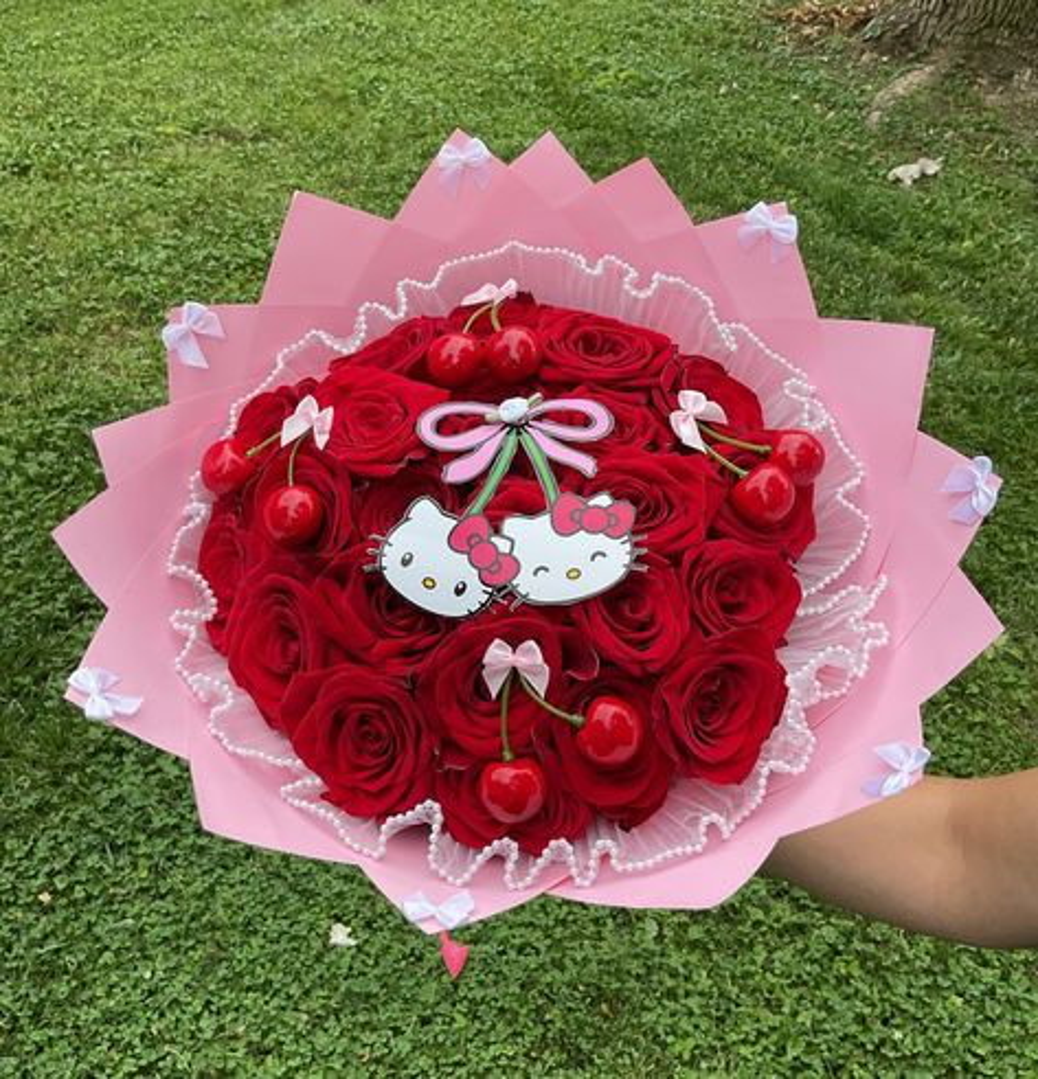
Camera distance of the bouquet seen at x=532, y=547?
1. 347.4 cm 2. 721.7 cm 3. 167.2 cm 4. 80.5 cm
4.

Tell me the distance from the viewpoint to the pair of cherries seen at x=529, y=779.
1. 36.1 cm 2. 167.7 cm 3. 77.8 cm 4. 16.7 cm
3.

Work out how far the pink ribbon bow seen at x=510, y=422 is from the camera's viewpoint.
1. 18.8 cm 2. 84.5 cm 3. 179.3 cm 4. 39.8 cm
2.

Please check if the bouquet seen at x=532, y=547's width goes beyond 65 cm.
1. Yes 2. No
2.

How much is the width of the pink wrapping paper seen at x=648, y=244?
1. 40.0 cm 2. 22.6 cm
1.

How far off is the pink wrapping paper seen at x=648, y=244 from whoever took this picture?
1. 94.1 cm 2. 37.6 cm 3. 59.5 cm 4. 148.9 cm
1.

